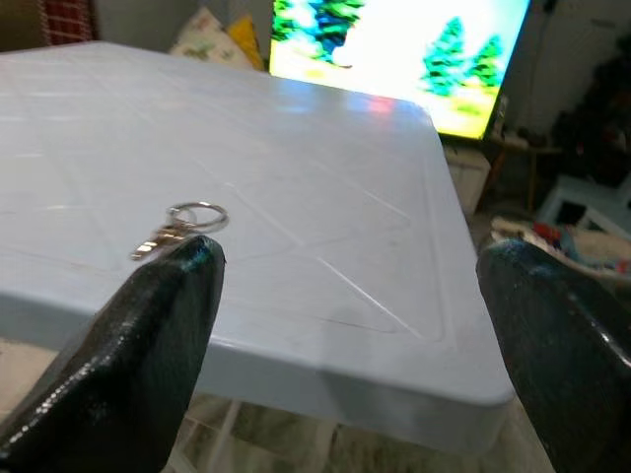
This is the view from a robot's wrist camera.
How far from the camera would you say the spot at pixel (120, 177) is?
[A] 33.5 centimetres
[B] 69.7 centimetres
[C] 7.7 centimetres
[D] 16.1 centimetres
[A] 33.5 centimetres
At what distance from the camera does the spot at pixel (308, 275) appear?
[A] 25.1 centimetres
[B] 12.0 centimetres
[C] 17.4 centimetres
[A] 25.1 centimetres
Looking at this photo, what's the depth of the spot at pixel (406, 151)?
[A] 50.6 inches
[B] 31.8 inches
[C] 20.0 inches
[C] 20.0 inches
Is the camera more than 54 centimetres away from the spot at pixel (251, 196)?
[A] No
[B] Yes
[A] No
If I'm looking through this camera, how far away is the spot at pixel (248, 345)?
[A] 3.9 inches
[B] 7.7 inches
[B] 7.7 inches
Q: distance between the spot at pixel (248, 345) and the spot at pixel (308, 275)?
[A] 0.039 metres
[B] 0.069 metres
[B] 0.069 metres
